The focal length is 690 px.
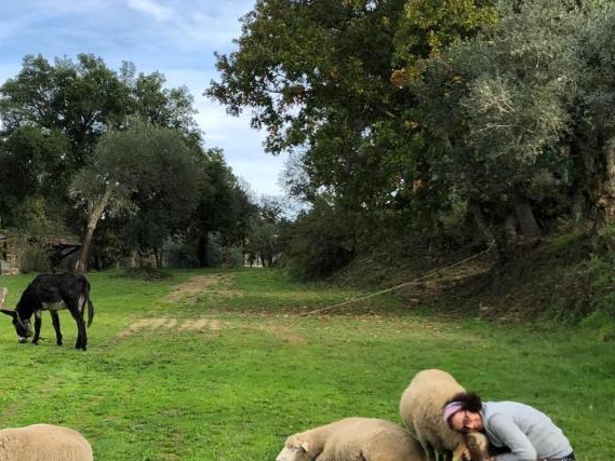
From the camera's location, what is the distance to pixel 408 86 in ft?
81.2

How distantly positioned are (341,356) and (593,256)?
31.3ft

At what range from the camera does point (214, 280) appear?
165ft

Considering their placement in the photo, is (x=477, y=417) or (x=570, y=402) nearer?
(x=477, y=417)

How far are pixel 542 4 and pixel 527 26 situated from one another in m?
0.74

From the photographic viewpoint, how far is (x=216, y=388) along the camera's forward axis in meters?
12.6

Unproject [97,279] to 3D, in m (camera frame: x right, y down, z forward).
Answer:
(-14.72, 3.40, 46.70)

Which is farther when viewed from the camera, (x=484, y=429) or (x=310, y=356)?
(x=310, y=356)

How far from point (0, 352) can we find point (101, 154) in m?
33.0

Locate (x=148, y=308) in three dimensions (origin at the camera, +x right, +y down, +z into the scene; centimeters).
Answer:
(-702, 344, 2963)

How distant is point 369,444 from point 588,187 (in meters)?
18.2

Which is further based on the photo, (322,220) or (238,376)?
(322,220)

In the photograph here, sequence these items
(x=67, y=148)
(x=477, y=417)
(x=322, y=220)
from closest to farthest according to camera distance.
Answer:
(x=477, y=417), (x=322, y=220), (x=67, y=148)

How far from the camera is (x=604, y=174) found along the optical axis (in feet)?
77.0

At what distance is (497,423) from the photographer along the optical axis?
714cm

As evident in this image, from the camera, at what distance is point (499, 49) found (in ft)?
68.2

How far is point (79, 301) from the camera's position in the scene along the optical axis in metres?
17.4

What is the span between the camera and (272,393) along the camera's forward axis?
12.2 meters

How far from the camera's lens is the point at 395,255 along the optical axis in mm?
42382

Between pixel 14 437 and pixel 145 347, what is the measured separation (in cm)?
1115

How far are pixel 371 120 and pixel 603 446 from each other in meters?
20.0

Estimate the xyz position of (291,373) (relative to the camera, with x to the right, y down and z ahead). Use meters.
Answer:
(-0.37, 2.95, 14.23)

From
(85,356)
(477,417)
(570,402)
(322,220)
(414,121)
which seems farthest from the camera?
(322,220)
